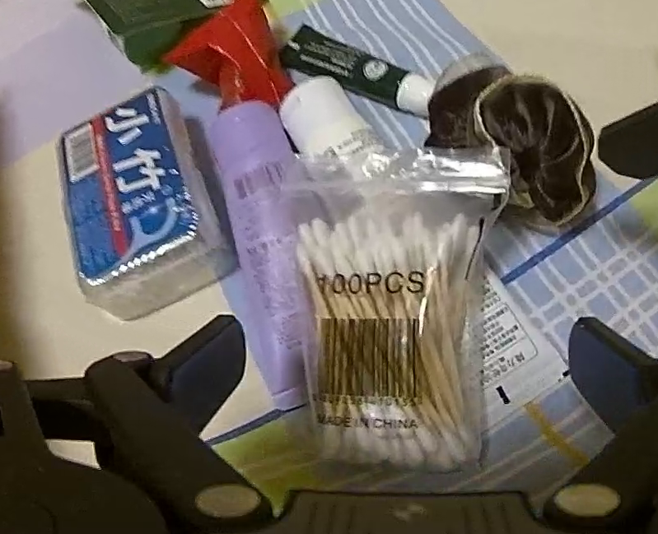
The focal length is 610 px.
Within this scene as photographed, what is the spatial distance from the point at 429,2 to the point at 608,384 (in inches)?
8.77

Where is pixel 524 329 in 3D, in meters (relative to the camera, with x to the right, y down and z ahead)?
(0.064, 0.022, 0.198)

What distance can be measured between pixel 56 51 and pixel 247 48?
150 mm

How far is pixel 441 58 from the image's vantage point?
255 millimetres

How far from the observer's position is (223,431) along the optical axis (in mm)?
205

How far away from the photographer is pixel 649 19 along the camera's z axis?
24.4 cm

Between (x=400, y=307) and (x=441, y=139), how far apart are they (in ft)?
0.200

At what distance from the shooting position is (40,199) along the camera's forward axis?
0.268 m

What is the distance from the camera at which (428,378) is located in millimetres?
174

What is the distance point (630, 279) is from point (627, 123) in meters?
0.081

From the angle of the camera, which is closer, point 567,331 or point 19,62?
point 567,331

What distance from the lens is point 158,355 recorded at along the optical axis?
0.222 meters

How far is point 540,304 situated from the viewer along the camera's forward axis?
201 mm

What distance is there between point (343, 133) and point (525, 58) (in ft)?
0.319

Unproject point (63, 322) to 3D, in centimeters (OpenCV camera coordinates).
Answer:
(-10.9, 2.6, 23.6)

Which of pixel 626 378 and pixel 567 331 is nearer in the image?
pixel 626 378

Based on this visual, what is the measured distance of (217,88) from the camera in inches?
10.81

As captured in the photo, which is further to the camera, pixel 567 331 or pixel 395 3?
pixel 395 3

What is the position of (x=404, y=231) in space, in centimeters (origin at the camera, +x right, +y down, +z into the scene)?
(2.3, -1.1, 18.5)

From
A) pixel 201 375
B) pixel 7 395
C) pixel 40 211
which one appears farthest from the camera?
pixel 40 211

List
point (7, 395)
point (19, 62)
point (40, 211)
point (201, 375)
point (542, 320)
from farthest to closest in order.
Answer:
point (19, 62)
point (40, 211)
point (542, 320)
point (201, 375)
point (7, 395)

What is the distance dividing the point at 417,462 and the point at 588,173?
0.351 feet

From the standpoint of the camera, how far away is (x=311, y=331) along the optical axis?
18.7 cm
